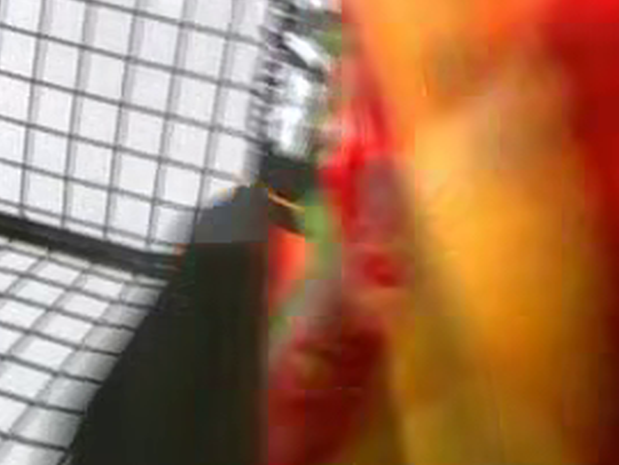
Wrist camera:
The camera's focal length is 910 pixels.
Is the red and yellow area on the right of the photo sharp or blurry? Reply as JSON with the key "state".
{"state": "blurry"}

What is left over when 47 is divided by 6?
A remainder of 5

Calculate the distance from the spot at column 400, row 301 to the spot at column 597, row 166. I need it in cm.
About 2.1 cm.

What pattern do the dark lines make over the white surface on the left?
The dark lines form a grid of squares over the white surface.

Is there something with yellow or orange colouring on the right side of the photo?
Yes, there is.

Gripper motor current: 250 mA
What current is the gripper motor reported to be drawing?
The gripper motor is drawing 250 mA.

